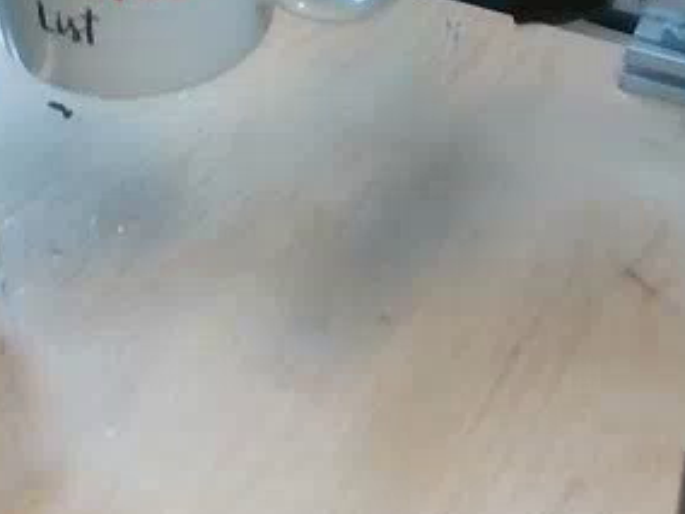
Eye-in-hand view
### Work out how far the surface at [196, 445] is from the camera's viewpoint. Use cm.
About 44.2 centimeters.

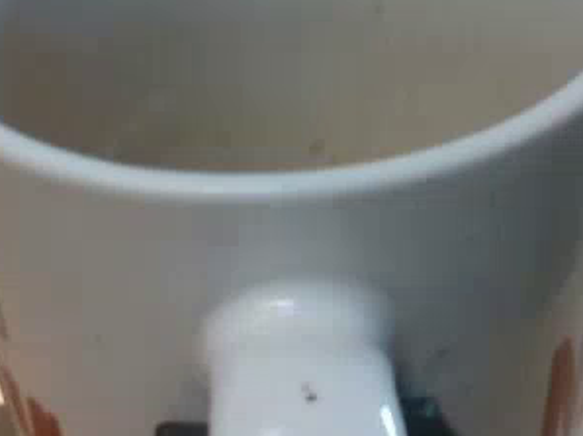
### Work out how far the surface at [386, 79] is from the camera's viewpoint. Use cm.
About 17.8 centimeters.

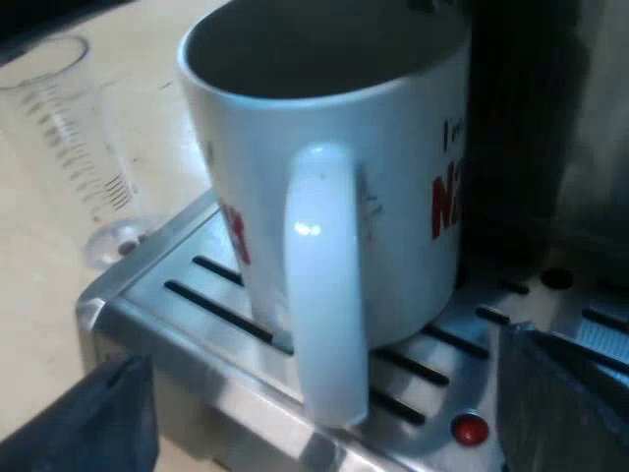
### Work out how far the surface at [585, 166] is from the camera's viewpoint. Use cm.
About 21.4 centimeters.

